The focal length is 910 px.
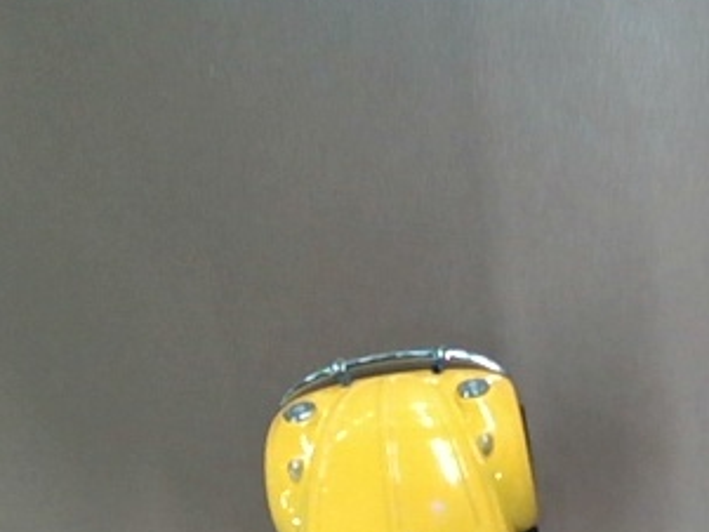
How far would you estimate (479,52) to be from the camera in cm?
17.9

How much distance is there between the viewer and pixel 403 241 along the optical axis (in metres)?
0.178

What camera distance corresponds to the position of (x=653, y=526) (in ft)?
0.542

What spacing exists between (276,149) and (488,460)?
0.075 meters

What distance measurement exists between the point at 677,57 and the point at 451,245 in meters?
0.056

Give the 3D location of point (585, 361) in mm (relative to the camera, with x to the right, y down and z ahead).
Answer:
(44, 18, 170)

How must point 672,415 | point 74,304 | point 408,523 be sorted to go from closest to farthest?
point 408,523
point 672,415
point 74,304

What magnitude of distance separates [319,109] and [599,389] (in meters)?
0.076

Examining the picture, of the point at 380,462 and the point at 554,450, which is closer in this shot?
the point at 380,462

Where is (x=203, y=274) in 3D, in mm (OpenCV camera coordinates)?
(-28, 2, 184)

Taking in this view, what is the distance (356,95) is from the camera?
18.2 centimetres

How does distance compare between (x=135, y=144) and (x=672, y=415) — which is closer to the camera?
(x=672, y=415)

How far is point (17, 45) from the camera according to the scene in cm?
19.4

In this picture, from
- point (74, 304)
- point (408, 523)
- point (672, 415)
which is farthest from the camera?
point (74, 304)

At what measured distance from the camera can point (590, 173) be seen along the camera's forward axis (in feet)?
0.569

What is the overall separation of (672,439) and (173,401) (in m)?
0.097

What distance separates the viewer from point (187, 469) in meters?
0.181

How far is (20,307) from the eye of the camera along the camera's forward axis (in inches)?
7.45

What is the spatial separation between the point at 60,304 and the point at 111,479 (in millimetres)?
35

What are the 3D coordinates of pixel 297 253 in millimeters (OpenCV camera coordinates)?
(-10, -2, 181)

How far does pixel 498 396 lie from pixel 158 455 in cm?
7.1

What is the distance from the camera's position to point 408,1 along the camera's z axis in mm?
182

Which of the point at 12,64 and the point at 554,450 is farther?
the point at 12,64
